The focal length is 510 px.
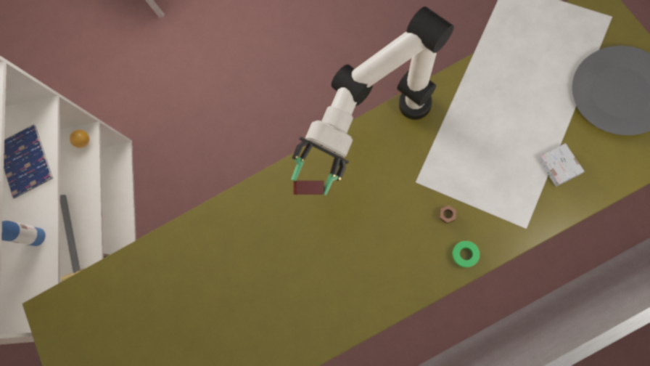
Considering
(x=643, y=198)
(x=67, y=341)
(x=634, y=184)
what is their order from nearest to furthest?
(x=634, y=184), (x=67, y=341), (x=643, y=198)

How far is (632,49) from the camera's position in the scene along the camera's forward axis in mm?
1317

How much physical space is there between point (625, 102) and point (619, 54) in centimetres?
13.1

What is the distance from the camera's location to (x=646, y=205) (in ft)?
6.153

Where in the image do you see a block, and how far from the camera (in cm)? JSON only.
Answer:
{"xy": [308, 187], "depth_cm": 111.9}

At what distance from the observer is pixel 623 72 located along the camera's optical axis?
1.319 meters

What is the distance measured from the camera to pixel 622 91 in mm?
1307

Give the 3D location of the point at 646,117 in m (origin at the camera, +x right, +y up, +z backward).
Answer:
(0.809, 0.165, -1.277)

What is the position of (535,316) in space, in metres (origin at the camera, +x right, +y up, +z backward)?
(0.613, -0.390, -1.481)

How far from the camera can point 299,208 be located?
1357 millimetres

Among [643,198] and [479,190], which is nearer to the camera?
[479,190]

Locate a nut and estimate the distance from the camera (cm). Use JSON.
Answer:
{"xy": [444, 218], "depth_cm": 127.7}

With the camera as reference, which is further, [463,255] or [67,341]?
[67,341]

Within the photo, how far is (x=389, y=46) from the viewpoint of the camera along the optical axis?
109.0 cm

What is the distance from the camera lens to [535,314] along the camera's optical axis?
1.537 meters

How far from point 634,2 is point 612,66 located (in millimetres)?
1002

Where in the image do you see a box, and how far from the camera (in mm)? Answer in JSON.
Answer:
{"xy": [561, 165], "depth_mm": 1260}

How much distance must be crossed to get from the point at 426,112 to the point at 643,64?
567mm

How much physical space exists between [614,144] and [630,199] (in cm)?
74.6

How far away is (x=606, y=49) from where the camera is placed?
1.327m
